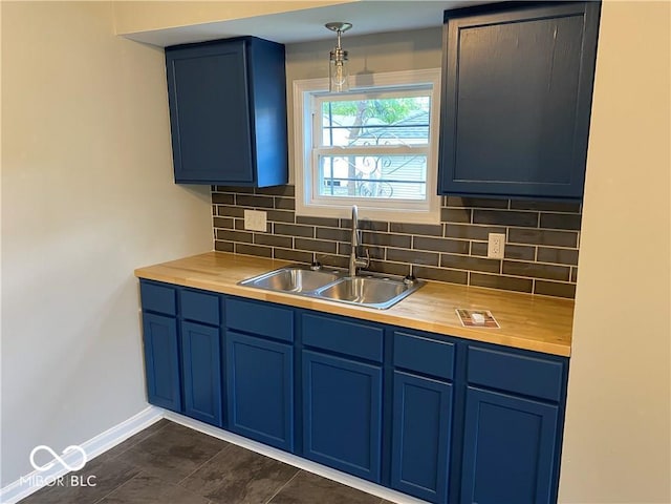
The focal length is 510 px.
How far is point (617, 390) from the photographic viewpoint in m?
1.62

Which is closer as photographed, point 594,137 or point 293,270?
point 594,137

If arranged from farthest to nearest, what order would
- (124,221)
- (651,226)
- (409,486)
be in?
1. (124,221)
2. (409,486)
3. (651,226)

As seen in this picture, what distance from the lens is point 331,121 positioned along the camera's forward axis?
8.98ft

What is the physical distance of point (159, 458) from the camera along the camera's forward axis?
2518 mm

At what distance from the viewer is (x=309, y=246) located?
2.84m

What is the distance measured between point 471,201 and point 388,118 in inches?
24.1

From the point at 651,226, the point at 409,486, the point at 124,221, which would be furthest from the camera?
the point at 124,221

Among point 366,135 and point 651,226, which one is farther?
point 366,135

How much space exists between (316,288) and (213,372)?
0.67 m

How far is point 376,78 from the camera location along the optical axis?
97.2 inches

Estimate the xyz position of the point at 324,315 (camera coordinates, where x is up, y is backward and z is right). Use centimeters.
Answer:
(-27, -215, -5)

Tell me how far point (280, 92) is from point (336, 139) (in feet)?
1.24

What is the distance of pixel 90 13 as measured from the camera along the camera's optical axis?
7.55 ft

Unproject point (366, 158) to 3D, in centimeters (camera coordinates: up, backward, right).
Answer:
(50, -268, 16)

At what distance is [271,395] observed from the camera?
2.38 m

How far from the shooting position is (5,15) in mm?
1990

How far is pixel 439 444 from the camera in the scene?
1983 millimetres

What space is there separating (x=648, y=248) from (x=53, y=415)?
2.52 metres

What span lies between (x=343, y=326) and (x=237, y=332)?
60 centimetres

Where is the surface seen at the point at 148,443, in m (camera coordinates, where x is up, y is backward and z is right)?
(-1.00, -2.65, -0.98)

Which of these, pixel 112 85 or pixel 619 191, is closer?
pixel 619 191

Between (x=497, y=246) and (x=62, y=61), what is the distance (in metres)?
2.10
